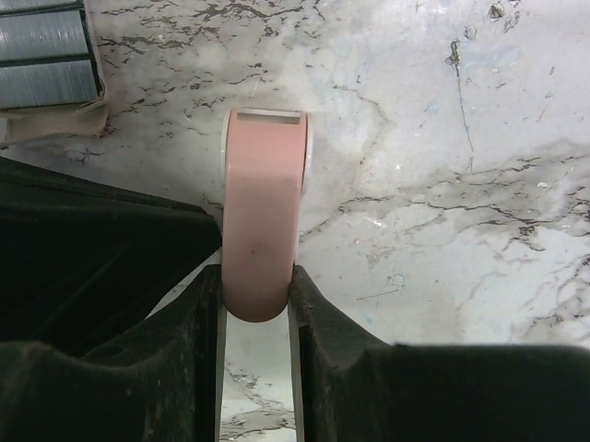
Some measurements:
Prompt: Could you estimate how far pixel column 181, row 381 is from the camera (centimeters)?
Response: 7.0 centimeters

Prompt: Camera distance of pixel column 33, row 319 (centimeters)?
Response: 9.5 centimeters

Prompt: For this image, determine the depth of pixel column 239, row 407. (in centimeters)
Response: 18.5 centimeters

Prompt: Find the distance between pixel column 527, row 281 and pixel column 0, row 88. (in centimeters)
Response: 20.4 centimeters

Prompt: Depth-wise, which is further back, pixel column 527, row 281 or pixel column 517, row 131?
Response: pixel column 527, row 281

